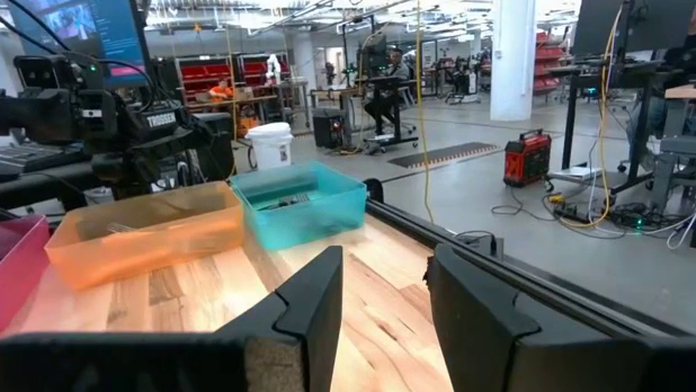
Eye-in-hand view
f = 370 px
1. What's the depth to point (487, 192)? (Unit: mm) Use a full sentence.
The camera sees point (487, 192) at a depth of 3235 mm.
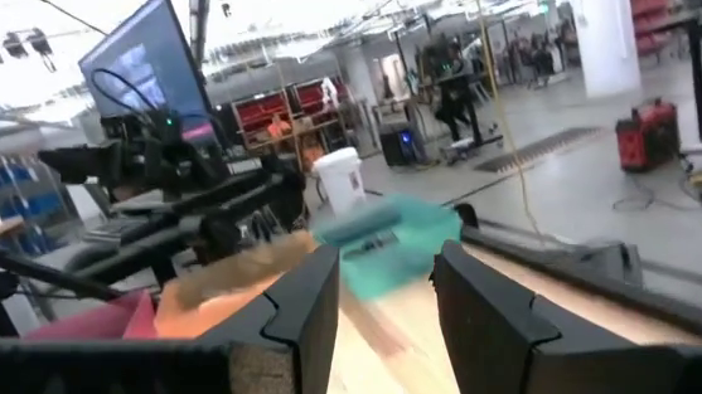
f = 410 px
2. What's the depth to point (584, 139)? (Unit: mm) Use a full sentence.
The camera sees point (584, 139) at a depth of 4253 mm.
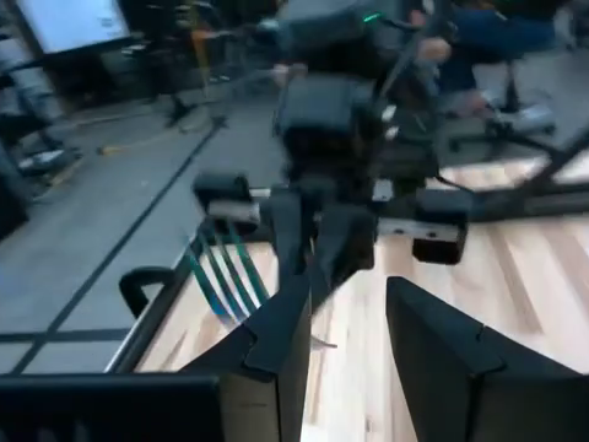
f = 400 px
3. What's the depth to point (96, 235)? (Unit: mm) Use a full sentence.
The camera sees point (96, 235) at a depth of 2681 mm.
